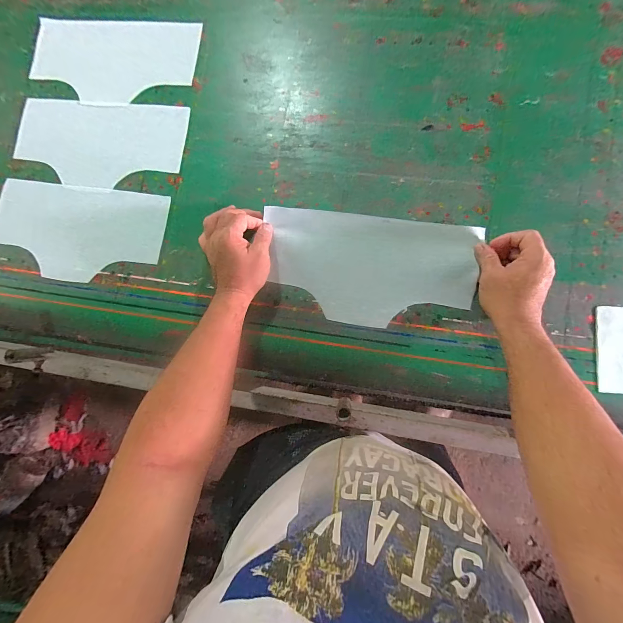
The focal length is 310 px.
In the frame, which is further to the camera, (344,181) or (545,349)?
(344,181)

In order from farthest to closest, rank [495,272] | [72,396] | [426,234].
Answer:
[72,396] > [426,234] > [495,272]

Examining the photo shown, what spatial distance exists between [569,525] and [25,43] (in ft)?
3.75

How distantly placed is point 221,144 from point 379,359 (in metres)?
0.45

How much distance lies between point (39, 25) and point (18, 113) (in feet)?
0.59

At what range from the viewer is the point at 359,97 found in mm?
522

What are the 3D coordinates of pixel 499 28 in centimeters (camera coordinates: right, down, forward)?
(30.6, -46.2, 50.9)

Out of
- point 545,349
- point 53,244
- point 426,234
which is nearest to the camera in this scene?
point 545,349

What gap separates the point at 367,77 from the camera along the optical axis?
523 millimetres

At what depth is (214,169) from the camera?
1.769ft

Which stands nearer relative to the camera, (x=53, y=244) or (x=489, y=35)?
(x=489, y=35)

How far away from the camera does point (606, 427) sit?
30.5cm

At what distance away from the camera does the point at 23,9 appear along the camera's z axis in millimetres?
649

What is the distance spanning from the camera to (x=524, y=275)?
38.7cm

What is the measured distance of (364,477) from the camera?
334 millimetres

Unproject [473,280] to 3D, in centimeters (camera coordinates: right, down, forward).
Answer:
(23.9, -4.6, 46.0)

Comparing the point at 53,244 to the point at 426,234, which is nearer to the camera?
the point at 426,234

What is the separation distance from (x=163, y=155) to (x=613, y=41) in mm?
757

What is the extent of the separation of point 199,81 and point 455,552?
770mm

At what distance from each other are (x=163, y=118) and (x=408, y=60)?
16.91 inches

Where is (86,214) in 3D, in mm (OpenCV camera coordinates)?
(-405, -176, 564)

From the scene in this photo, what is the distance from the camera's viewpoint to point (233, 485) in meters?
0.45

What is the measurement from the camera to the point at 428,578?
0.26 metres
